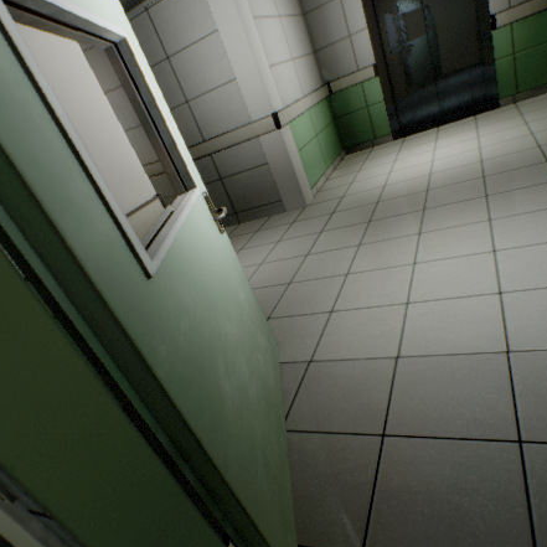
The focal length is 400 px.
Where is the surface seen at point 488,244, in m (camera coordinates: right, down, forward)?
(1.45, -0.18, 2.68)

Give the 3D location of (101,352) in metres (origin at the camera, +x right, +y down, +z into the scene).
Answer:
(-0.34, 0.16, 0.78)

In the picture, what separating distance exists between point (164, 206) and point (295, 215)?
3016 millimetres

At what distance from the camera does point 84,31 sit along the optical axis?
134 centimetres

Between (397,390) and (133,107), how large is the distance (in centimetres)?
171

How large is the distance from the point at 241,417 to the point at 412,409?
85cm

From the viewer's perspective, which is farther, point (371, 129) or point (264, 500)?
point (371, 129)

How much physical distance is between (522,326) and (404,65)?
17.7 feet

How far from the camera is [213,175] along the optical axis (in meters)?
5.38

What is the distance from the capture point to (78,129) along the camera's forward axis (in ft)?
5.72

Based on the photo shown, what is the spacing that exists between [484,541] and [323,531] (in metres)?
0.53

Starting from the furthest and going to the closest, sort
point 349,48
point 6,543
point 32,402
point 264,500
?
point 349,48, point 264,500, point 6,543, point 32,402

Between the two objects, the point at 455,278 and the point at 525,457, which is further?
the point at 455,278

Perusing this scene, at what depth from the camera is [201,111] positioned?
4983 millimetres

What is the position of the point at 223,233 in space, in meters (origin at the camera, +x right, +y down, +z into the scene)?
(-0.26, -0.20, 2.13)

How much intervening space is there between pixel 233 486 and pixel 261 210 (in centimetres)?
460

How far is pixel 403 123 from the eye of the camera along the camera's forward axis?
6.47m

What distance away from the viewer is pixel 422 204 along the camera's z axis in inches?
147

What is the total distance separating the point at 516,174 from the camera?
353 cm

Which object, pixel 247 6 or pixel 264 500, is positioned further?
pixel 247 6

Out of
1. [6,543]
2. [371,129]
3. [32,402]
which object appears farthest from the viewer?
[371,129]

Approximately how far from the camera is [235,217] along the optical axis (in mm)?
5580

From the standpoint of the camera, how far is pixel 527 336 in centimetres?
183
